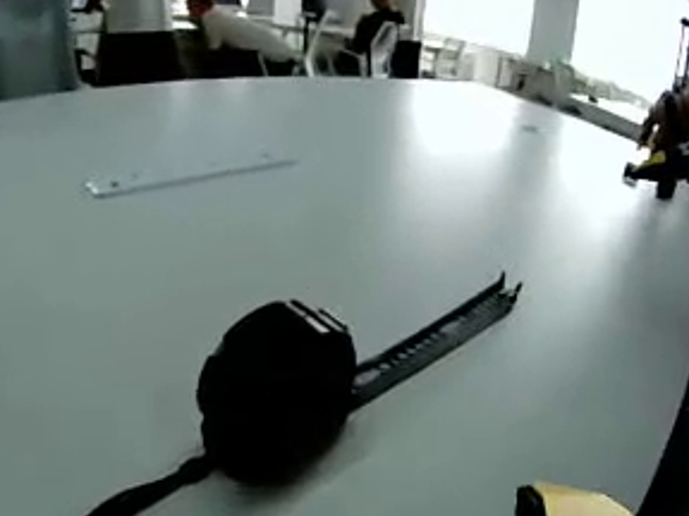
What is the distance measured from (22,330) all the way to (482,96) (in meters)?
1.69

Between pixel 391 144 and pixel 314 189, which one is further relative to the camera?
pixel 391 144

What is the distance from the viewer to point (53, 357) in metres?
0.29

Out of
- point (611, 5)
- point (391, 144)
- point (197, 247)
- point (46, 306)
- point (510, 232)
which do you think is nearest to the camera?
point (46, 306)

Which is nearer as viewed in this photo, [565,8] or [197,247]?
[197,247]

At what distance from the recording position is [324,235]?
52.4 cm

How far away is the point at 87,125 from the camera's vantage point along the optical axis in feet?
2.43

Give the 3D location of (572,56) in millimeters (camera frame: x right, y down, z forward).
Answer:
(2572, -2114, 4808)

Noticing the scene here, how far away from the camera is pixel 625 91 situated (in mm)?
4385

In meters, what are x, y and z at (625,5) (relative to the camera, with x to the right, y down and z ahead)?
(3.064, -2.510, 4.218)

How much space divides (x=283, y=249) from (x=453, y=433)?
0.815 ft

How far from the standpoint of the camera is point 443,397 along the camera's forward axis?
0.34m

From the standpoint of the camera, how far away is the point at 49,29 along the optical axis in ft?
3.16

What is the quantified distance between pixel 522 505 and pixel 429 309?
0.34m

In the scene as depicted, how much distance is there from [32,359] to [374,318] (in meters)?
0.26

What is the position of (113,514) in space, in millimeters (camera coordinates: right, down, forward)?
(-108, 130, 209)

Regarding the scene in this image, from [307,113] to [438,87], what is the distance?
0.87m

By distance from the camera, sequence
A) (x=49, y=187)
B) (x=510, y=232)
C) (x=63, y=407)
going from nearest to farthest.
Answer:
(x=63, y=407) → (x=49, y=187) → (x=510, y=232)

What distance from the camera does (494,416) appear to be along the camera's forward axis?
1.090 ft

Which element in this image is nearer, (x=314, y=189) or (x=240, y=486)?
(x=240, y=486)

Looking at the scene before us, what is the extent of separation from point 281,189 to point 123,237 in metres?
0.22

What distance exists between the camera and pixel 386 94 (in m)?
1.37

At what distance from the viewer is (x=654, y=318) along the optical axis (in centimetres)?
50.1
